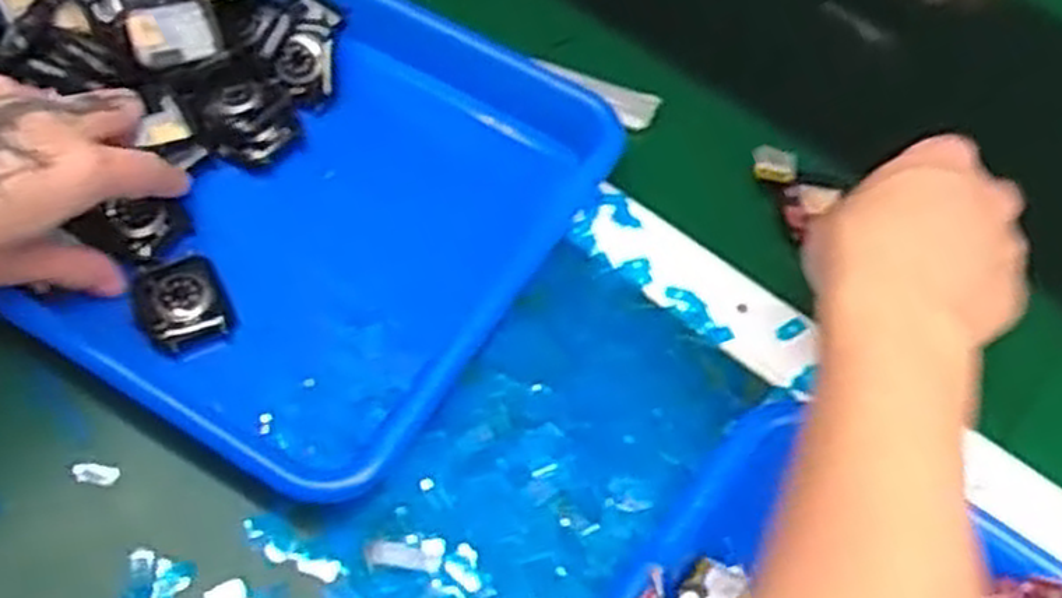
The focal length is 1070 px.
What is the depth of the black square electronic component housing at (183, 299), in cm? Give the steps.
Opposite edges: (136, 322), (223, 286)
Actual size ≈ 4.2 cm
Size in pixels = √((223 − 136)² + (322 − 286)²) = 94 px
Depth = focal length × actual size ÷ size in pixels = 1070 × 4.2 ÷ 94 = 47.8 cm
